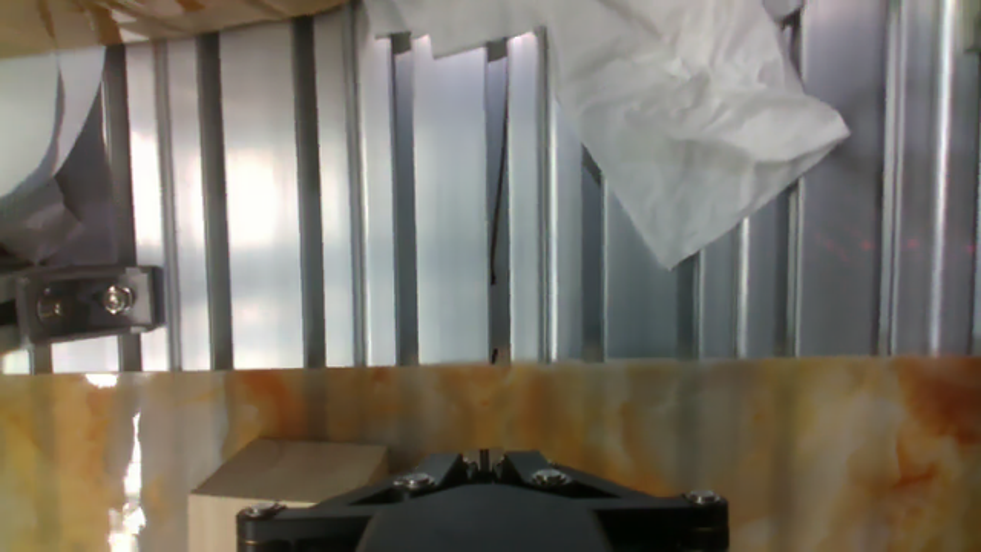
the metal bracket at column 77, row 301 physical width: 1.1 inches
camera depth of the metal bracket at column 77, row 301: 11.1 inches
